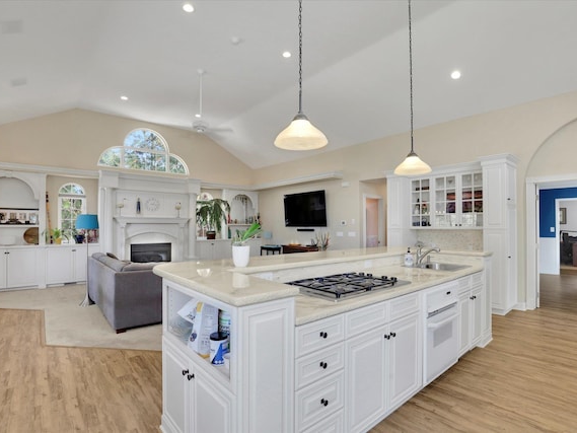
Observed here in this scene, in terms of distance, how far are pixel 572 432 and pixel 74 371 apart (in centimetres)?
393

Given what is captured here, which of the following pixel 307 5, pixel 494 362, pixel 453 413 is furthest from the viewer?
pixel 307 5

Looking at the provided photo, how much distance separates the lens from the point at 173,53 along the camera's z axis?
472 cm

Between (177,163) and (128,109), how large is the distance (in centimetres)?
198

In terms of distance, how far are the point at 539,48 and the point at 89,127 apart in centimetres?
859

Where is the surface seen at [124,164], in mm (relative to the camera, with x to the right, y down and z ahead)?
(-4113, -1295, 7906)

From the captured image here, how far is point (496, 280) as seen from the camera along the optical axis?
470 centimetres

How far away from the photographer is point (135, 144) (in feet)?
26.5

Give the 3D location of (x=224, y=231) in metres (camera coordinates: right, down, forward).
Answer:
(-1.94, 0.46, 9.53)

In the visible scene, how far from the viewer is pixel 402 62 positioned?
4684 mm

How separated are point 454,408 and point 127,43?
18.4 feet

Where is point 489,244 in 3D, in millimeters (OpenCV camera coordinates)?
(3107, 440, 4772)

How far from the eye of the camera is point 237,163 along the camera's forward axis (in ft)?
32.5

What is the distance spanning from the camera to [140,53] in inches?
186

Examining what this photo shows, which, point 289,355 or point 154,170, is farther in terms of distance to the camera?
point 154,170

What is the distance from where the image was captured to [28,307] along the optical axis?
5.18 m

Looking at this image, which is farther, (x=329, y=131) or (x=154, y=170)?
(x=154, y=170)

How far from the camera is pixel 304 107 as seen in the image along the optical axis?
21.0 ft

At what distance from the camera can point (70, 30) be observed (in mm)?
3847

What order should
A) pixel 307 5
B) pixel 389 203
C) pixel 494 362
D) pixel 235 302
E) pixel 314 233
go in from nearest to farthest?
1. pixel 235 302
2. pixel 494 362
3. pixel 307 5
4. pixel 389 203
5. pixel 314 233

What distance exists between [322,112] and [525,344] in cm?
506

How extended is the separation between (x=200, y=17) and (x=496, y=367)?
5.02m

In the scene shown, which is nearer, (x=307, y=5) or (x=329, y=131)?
(x=307, y=5)
